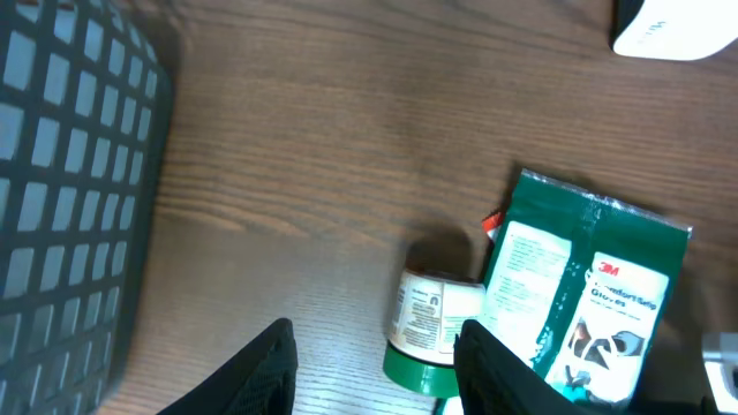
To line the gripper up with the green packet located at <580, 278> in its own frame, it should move 16.8 centimetres right and 11.0 centimetres down.
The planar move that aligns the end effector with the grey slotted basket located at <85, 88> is 17.7 centimetres left and 3.8 centimetres up.
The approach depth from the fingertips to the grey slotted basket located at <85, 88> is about 16.7 centimetres.
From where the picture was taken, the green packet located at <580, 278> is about 29.8 centimetres away.
